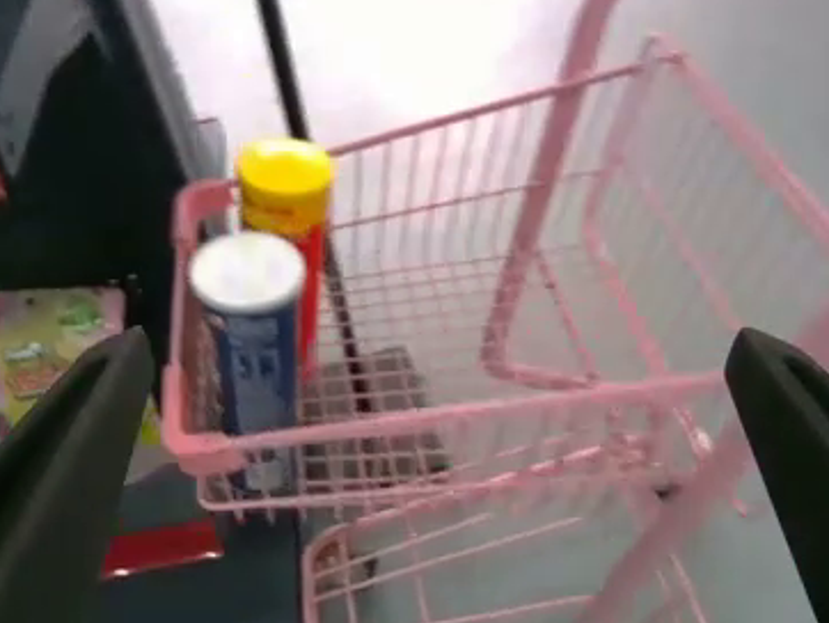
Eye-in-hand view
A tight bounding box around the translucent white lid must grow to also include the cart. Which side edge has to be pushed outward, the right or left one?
right

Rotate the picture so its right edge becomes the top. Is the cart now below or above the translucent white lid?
above

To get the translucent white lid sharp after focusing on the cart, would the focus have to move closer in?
yes

